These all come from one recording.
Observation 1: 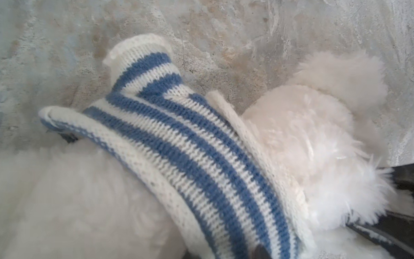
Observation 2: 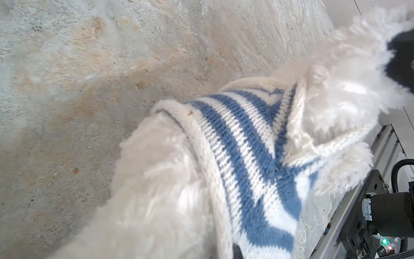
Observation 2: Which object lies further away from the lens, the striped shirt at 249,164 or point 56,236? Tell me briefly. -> I think point 56,236.
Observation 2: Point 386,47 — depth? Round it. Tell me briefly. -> Approximately 9cm.
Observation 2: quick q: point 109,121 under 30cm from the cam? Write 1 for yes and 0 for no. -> 1
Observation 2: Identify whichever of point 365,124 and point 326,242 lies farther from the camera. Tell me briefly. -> Point 326,242 is further.
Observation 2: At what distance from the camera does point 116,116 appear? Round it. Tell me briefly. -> That's 20cm.
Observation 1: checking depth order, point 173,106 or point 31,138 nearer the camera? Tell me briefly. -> Point 173,106 is closer.
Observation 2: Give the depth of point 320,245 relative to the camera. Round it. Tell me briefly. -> Looks like 31cm.
